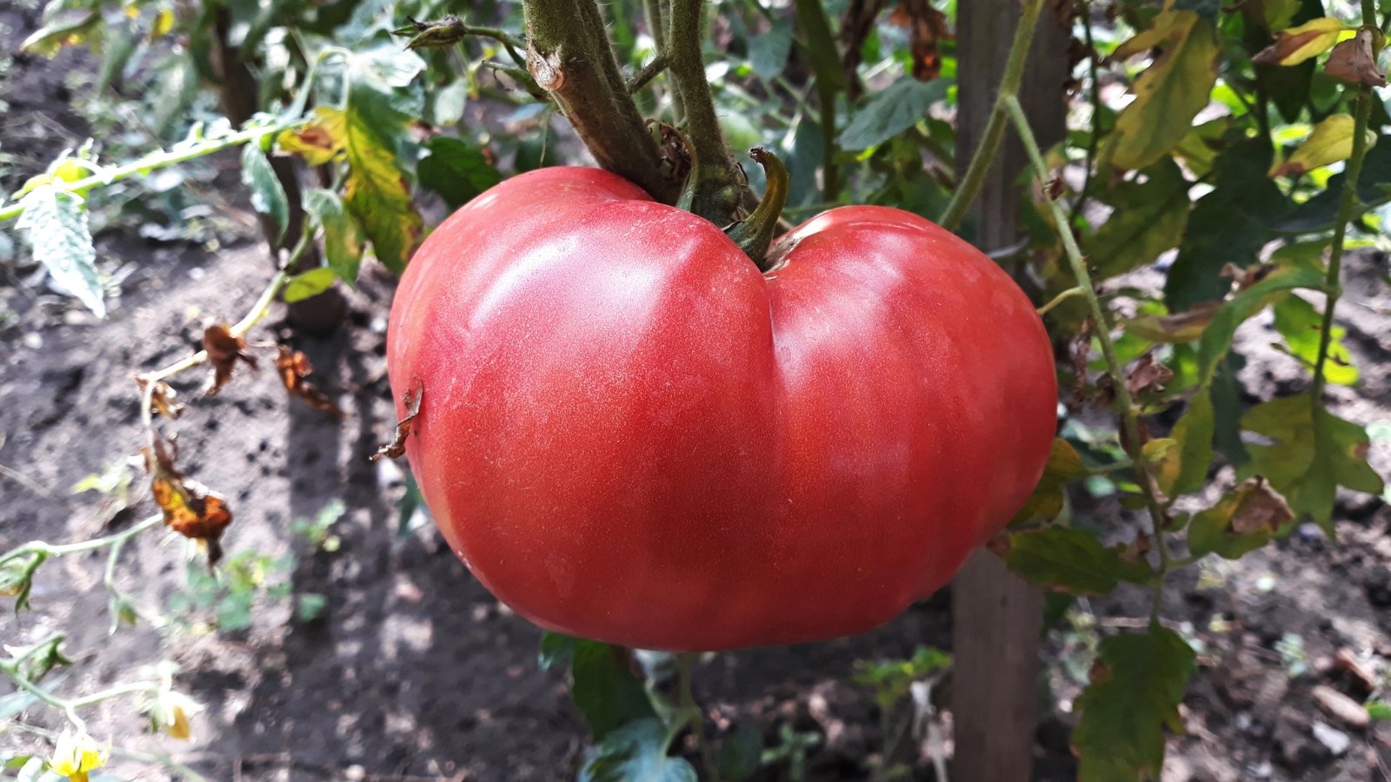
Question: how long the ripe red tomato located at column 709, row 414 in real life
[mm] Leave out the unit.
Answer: 115

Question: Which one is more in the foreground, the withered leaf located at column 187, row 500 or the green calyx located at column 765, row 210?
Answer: green calyx

